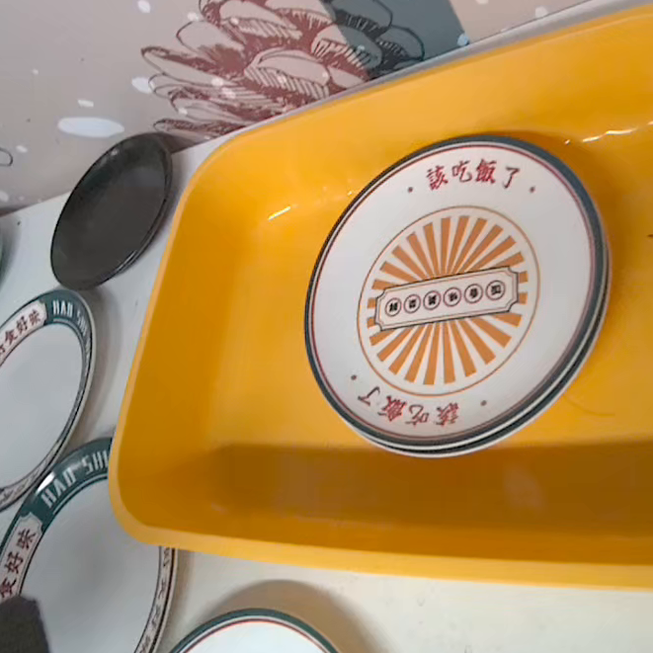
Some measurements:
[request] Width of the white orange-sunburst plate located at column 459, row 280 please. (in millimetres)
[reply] 175
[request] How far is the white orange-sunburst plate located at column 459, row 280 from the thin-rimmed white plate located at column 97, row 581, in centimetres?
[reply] 31.1
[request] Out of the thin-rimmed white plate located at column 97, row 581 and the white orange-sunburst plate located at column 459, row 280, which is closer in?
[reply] white orange-sunburst plate
